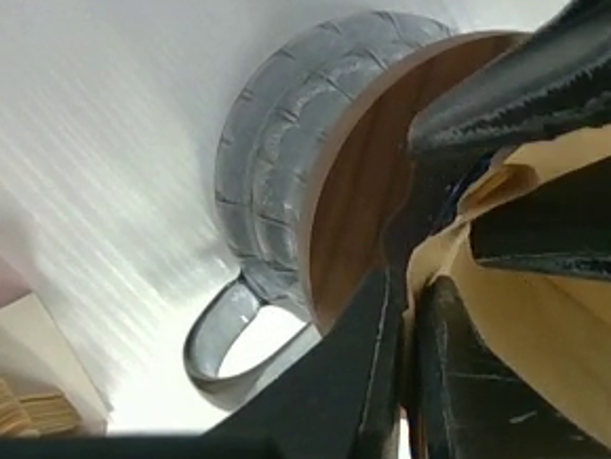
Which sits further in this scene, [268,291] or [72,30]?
[268,291]

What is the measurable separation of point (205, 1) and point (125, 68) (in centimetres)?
3.3

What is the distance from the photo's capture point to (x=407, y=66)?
17.8 centimetres

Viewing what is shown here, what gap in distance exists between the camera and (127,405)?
11.63 inches

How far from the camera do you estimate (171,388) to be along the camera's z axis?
298 mm

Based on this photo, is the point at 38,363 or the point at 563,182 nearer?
the point at 563,182

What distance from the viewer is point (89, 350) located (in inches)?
11.27

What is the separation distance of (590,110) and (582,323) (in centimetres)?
8.6

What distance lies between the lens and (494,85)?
116 mm

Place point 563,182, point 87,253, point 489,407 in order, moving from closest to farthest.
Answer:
point 489,407 → point 563,182 → point 87,253

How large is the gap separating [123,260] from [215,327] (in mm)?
40

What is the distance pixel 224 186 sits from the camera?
0.276 m

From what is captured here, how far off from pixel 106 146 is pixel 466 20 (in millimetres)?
130

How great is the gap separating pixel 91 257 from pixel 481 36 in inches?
6.12

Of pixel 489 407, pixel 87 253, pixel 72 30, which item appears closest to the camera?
pixel 489 407

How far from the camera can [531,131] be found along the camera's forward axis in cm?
10.9

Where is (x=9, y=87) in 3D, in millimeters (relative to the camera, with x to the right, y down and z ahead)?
(-88, -43, 256)

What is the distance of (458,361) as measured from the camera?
0.099 metres

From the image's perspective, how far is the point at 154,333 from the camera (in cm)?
29.0

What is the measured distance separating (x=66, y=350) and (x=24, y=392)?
19 mm

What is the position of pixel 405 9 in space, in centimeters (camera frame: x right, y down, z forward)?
(3.5, -7.6, 27.9)

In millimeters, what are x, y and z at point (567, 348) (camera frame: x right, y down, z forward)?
(55, 25, 170)
